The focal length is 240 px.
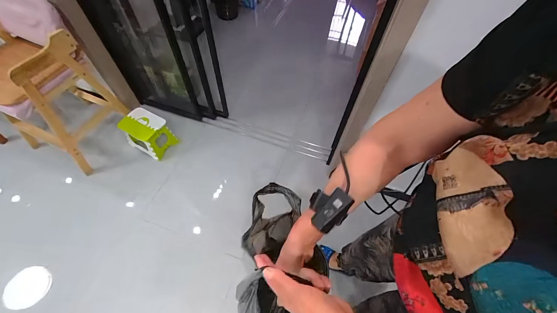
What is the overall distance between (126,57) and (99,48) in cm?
21.2

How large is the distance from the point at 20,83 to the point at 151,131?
52.9cm

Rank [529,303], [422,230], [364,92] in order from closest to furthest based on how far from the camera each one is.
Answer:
[529,303] < [422,230] < [364,92]

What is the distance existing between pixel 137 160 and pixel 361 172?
143.4 cm

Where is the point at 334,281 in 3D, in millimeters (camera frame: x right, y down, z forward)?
(274, 612, 1193)

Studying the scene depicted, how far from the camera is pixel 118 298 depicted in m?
1.52

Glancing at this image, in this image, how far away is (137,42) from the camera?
1567 mm

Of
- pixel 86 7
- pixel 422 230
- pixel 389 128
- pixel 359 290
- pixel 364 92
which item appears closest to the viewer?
pixel 389 128

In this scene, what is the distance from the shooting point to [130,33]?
1520mm

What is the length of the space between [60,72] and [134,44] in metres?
0.57

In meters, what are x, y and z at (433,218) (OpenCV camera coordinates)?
(0.388, 0.155, 0.611)

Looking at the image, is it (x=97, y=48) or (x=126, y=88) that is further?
(x=126, y=88)

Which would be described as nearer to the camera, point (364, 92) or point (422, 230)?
point (422, 230)

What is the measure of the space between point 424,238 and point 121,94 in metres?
1.78

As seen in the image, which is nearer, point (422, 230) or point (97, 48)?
point (422, 230)

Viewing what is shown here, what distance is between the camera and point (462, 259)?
22.0 cm

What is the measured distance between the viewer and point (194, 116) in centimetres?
168.9

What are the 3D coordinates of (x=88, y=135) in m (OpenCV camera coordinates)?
(-1.199, -0.129, 1.534)

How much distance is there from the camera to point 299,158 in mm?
1611

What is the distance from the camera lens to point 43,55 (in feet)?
3.36

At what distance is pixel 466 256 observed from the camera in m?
0.22

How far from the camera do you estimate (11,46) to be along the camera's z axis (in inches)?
46.87

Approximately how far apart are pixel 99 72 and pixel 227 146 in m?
0.86
